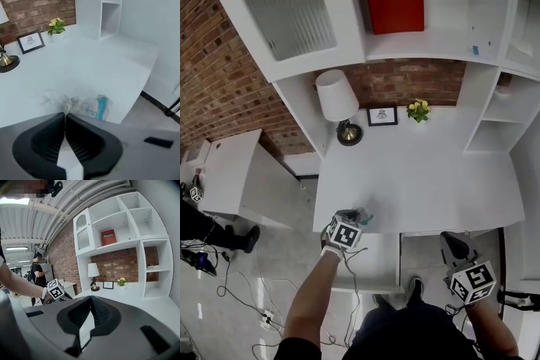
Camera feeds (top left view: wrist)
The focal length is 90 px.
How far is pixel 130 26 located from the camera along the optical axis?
63.3cm

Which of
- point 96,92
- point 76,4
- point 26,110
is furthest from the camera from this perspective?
point 76,4

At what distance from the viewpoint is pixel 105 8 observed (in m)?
0.601

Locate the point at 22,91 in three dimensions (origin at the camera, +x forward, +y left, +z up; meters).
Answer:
(0.253, 0.225, -0.015)

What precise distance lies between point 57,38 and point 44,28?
0.530 feet

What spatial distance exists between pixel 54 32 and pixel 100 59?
327 millimetres

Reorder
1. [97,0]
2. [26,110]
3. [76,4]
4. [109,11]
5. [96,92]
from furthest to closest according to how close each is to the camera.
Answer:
1. [109,11]
2. [76,4]
3. [97,0]
4. [96,92]
5. [26,110]

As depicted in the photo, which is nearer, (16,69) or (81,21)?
(16,69)

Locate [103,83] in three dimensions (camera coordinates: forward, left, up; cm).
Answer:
(31.9, -4.6, 2.1)

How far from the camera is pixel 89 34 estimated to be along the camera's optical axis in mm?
579

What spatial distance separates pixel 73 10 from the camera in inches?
21.87

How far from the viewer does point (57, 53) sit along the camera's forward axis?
42.0cm

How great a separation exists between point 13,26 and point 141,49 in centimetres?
83.2

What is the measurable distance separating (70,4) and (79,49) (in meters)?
0.455

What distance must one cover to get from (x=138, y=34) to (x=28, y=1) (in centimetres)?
85.6

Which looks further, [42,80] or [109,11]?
[109,11]

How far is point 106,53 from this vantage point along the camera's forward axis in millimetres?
457

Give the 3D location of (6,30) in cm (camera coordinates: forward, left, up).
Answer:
(30.0, 48.6, 33.8)

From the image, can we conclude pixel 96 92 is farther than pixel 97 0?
No

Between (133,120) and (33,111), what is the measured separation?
1087mm

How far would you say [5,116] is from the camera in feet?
0.622

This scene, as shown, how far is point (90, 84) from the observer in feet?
1.018

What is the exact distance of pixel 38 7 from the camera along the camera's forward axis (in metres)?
0.357
